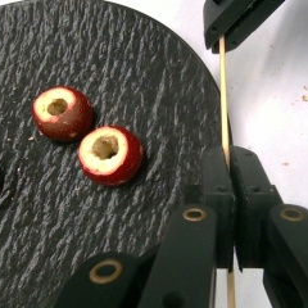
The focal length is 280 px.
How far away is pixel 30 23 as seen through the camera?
18.8 cm

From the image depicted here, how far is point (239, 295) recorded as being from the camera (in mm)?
126

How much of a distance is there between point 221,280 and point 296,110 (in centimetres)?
10.7

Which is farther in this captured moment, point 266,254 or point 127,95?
point 127,95

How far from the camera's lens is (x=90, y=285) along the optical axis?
5.6cm

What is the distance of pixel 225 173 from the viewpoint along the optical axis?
84 millimetres

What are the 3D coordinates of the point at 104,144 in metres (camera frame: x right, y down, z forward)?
(-0.024, -0.005, 0.146)

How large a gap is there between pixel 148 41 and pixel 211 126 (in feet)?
0.223

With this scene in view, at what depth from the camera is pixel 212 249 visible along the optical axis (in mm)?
58

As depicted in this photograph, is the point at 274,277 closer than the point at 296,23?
Yes

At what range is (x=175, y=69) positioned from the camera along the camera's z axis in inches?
6.31

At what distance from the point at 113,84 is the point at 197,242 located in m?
0.133

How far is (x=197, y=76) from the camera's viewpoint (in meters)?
0.154

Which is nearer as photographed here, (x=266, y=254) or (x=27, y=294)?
(x=266, y=254)

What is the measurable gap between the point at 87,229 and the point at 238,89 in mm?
119

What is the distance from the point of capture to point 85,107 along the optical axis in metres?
0.157

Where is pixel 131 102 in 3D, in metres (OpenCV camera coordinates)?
(-0.012, -0.030, 0.167)
